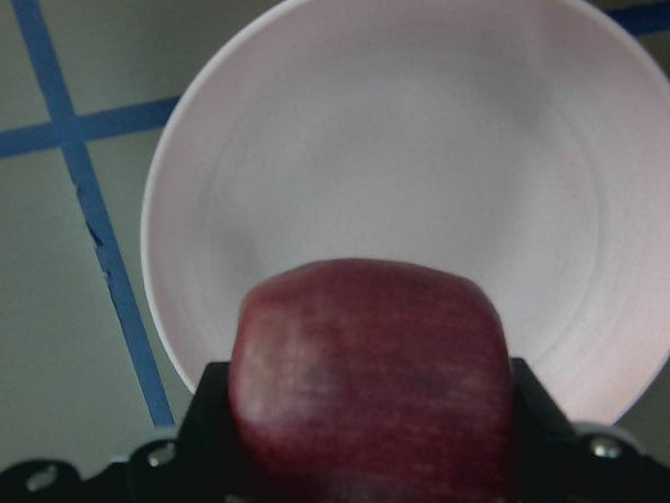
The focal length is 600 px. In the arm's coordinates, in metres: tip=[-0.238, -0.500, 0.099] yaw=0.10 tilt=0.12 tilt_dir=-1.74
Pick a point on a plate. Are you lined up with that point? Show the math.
Plate: pixel (453, 117)
Where the gripper would land: (364, 387)
Offset right in the image ≈ 0.032 m
Offset up in the image ≈ 0.060 m
Image right, in the arm's axes = (cos(yaw), sin(yaw)) = (cos(0.10), sin(0.10)) = (0.995, 0.100)
Image up, in the arm's axes = (-sin(yaw), cos(yaw)) = (-0.100, 0.995)
Move = offset right × image right + offset up × image up = 0.032 × (0.995, 0.100) + 0.060 × (-0.100, 0.995) = (0.026, 0.063) m
Goal = tip + move = (-0.238, -0.500) + (0.026, 0.063) = (-0.212, -0.437) m
Distance to move = √(0.026² + 0.063²) = 0.068 m
Lined up (within 0.02 m)? 0.068 ≥ 0.02, so no
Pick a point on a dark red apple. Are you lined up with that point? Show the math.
Dark red apple: pixel (369, 377)
Where the gripper would land: (364, 387)
Offset right in the image ≈ 0.000 m
Offset up in the image ≈ 0.023 m
Image right, in the arm's axes = (cos(yaw), sin(yaw)) = (cos(0.10), sin(0.10)) = (0.995, 0.100)
Image up, in the arm's axes = (-sin(yaw), cos(yaw)) = (-0.100, 0.995)
Move = offset right × image right + offset up × image up = 0.000 × (0.995, 0.100) + 0.023 × (-0.100, 0.995) = (-0.002, 0.023) m
Goal = tip + move = (-0.238, -0.500) + (-0.002, 0.023) = (-0.240, -0.477) m
Distance to move = √((-0.002)² + 0.023²) = 0.023 m
Lined up (within 0.02 m)? 0.023 ≥ 0.02, so no
